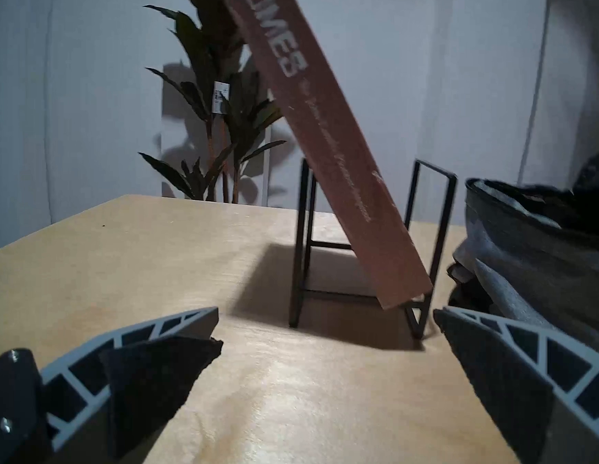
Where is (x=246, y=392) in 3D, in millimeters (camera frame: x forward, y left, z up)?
(211, 35, -102)

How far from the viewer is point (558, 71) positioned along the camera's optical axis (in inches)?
60.19

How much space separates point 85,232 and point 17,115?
173.8 centimetres

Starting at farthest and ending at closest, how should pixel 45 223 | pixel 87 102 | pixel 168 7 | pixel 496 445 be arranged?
pixel 45 223 → pixel 87 102 → pixel 168 7 → pixel 496 445

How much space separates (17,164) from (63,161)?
24.6 cm

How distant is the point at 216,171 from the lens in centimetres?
138.0

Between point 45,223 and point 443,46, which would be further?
point 45,223

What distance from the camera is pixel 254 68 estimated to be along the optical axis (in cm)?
144.5

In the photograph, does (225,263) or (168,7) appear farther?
(168,7)

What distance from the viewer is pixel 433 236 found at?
53.6 centimetres

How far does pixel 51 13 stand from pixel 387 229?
89.88 inches

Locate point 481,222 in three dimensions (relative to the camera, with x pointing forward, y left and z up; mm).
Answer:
(307, -177, 9)

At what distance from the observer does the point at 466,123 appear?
1.491 m

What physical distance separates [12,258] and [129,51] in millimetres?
1669

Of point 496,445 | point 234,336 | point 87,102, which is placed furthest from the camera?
point 87,102

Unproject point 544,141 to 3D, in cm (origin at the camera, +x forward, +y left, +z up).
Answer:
(165.1, -138.1, 51.1)

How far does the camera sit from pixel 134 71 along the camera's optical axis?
1643mm

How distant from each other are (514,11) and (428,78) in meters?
0.516

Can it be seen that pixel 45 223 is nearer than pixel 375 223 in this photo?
No

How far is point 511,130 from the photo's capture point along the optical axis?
148.2 centimetres

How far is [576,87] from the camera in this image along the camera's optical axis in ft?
5.070

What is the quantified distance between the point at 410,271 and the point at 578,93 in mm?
2159

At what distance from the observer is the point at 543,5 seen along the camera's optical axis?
127.4cm
